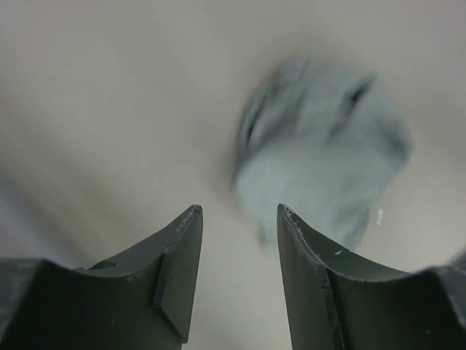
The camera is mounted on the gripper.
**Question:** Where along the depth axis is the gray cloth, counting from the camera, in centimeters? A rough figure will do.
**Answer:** 29cm

